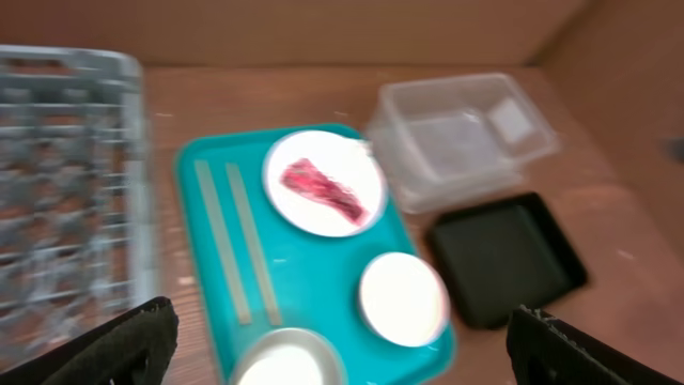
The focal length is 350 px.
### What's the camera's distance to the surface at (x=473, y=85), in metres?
0.67

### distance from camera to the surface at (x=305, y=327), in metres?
0.44

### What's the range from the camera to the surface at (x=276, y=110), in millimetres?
595

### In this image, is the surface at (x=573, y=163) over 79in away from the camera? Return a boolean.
false

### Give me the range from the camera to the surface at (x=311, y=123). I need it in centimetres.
61

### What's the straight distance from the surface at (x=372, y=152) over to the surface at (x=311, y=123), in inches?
5

